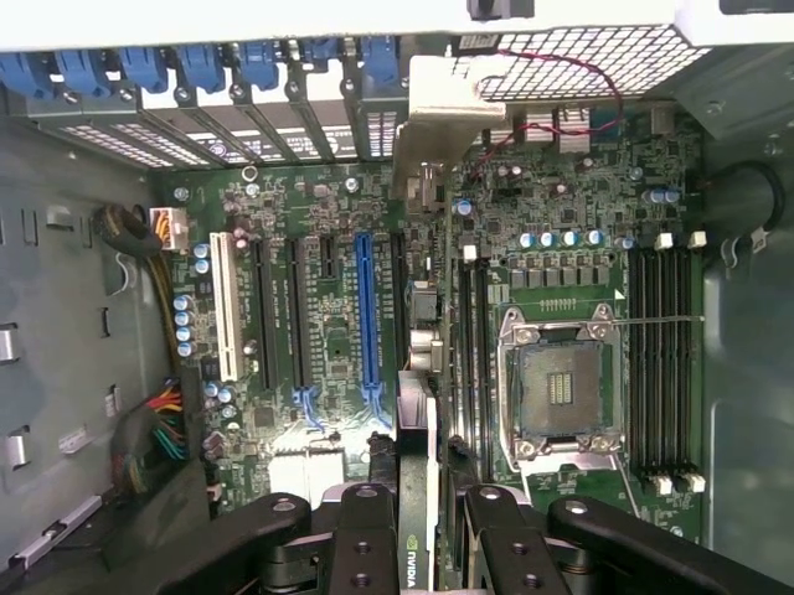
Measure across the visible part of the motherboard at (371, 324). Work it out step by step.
Real size ≈ 31.4 cm
Edge pixels: (178, 324), (699, 324)
Size in pixels = 699 - 178 = 521 px
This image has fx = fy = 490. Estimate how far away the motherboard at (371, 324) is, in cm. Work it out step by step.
Distance from the camera = focal length × real size / size in pixels = 490 × 31.4 / 521 = 29.5 cm
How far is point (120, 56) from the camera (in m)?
0.162
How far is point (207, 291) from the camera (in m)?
0.288
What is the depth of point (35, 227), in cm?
18.9
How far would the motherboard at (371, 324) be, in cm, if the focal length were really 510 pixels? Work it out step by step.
Distance from the camera = focal length × real size / size in pixels = 510 × 31.4 / 521 = 30.7 cm
